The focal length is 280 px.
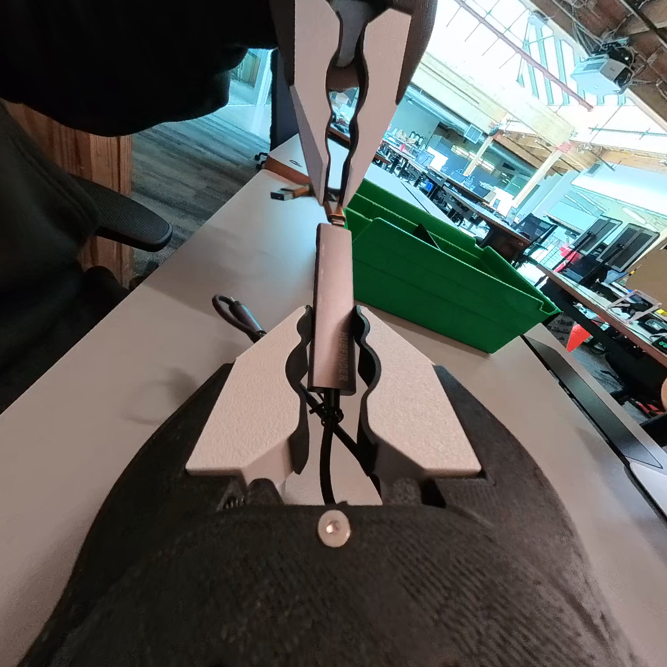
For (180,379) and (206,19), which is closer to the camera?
(180,379)

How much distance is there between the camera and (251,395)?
82 millimetres

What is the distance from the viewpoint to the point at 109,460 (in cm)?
13.3

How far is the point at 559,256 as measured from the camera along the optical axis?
458.9 centimetres

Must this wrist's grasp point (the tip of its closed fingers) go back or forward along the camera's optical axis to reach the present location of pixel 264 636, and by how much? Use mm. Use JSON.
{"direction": "back", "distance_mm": 114}

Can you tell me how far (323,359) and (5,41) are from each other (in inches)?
13.39

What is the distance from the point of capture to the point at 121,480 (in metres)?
0.061

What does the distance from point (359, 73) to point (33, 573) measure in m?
0.281

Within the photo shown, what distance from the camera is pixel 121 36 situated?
0.217 meters

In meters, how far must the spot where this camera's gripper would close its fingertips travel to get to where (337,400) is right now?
0.054

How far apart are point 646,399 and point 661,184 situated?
519.1 centimetres

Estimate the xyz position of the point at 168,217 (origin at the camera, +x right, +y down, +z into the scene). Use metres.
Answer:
(-0.994, -0.696, 1.687)

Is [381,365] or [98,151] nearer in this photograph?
[381,365]

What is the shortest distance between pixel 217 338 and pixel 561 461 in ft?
1.212

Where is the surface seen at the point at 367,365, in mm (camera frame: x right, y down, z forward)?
(13, 12, 103)

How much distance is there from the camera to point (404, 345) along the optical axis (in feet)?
0.336

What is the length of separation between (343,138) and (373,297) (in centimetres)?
273.8

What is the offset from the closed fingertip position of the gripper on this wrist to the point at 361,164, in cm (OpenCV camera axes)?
(1.8, -9.3, 2.6)

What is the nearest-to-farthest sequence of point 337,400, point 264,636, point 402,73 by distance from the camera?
point 264,636, point 337,400, point 402,73

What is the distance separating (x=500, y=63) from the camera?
4802 millimetres

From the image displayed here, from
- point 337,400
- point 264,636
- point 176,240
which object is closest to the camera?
point 264,636

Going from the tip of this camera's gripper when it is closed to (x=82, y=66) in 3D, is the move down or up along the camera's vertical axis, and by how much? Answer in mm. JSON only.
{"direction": "up", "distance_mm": 203}

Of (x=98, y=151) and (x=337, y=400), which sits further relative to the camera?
(x=98, y=151)

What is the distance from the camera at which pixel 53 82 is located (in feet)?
0.767

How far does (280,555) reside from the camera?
46 mm

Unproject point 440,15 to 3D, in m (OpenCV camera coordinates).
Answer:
(1.785, -5.292, 4.662)

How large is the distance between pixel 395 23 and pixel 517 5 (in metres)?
6.839
